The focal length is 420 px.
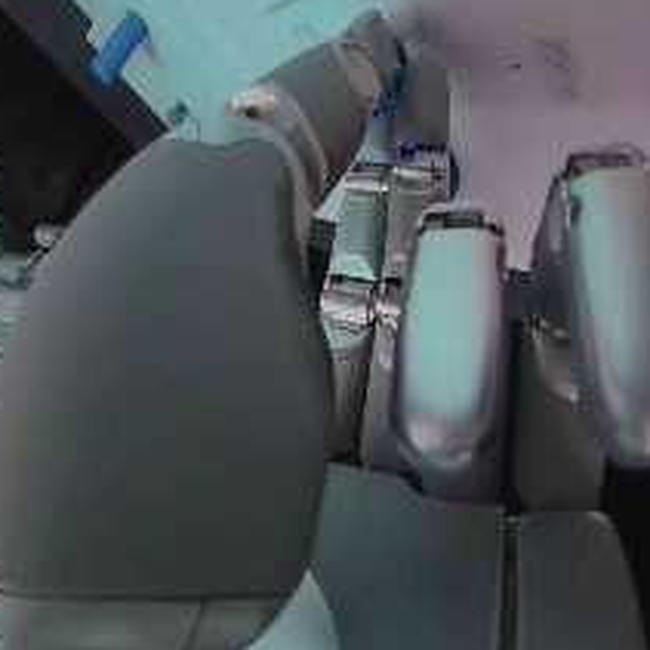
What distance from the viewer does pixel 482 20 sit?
0.109 m

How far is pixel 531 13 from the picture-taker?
97 mm

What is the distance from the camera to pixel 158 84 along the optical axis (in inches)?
11.04

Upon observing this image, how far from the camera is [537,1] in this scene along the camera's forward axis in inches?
3.65

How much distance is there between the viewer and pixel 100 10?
237 mm

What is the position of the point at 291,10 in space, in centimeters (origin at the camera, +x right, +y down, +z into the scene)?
(-1.3, -10.4, 15.3)

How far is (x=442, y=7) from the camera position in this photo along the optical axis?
0.371 ft

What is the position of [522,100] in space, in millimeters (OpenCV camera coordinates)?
(69, -58, 126)

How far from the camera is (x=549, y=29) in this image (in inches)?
3.85

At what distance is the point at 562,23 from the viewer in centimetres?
9.4

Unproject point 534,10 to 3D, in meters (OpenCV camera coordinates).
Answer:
(0.061, -0.067, 0.096)

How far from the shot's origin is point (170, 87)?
0.275m
